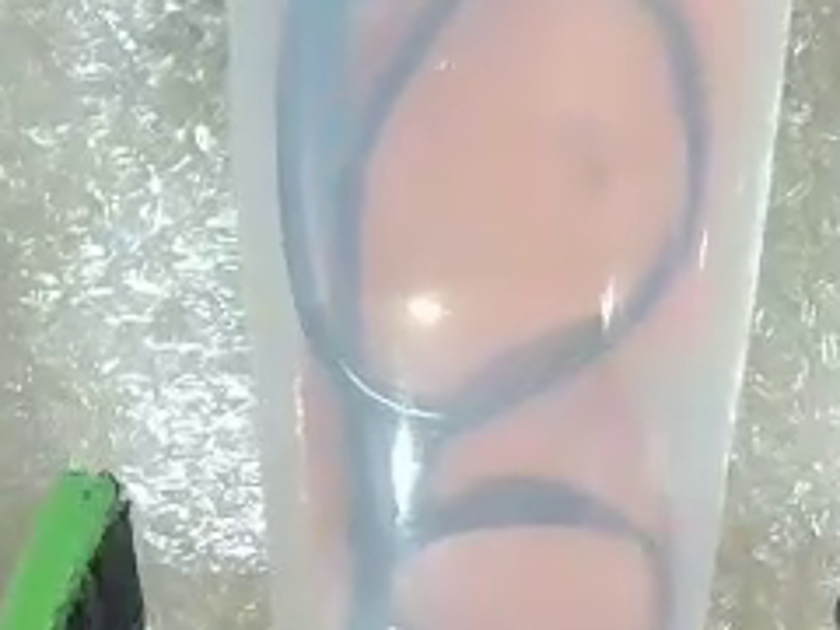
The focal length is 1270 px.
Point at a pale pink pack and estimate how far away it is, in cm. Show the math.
Position in the image: (505, 299)
Edges: (253, 339), (747, 339)
Size in the image = 747 - 253 = 494 px
True size ~ 7.2 cm
Depth = focal length * true size / size in the image = 1270 * 7.2 / 494 = 18.5 cm
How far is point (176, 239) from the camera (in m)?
0.181
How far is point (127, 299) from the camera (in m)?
0.186
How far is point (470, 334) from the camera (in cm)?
17.4
